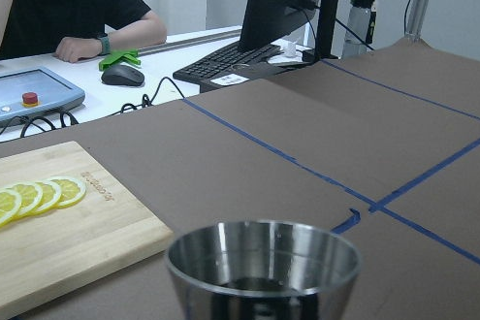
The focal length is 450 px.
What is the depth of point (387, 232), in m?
0.499
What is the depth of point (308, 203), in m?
0.541
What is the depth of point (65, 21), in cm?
130.9
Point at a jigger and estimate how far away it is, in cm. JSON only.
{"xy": [250, 283], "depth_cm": 13.2}
